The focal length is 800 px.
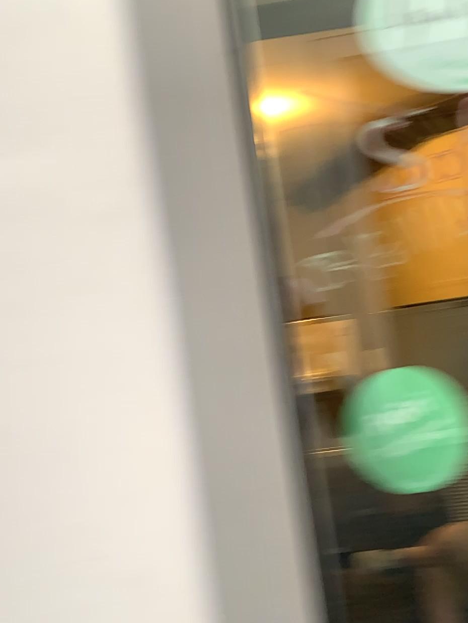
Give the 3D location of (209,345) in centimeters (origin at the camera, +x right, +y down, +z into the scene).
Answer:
(-4, 6, 149)

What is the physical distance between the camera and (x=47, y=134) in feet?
5.02

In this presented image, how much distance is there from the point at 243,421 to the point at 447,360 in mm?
2436

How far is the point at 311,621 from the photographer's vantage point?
170cm

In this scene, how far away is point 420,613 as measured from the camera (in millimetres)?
3582

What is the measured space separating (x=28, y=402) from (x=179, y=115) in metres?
0.61

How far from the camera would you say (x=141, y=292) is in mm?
1516

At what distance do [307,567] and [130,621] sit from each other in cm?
44

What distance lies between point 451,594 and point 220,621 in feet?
6.40

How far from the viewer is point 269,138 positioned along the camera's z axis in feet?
15.1

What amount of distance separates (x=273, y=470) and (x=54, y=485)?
16.0 inches

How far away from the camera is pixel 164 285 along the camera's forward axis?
4.94ft

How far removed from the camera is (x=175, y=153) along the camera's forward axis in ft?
4.90

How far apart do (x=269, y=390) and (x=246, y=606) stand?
1.30ft

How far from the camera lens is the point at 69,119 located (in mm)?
1526

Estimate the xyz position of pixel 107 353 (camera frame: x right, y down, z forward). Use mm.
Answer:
(-236, 77, 1521)

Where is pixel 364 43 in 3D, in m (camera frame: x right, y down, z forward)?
(0.30, -0.61, 1.81)

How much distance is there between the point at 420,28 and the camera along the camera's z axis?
177cm
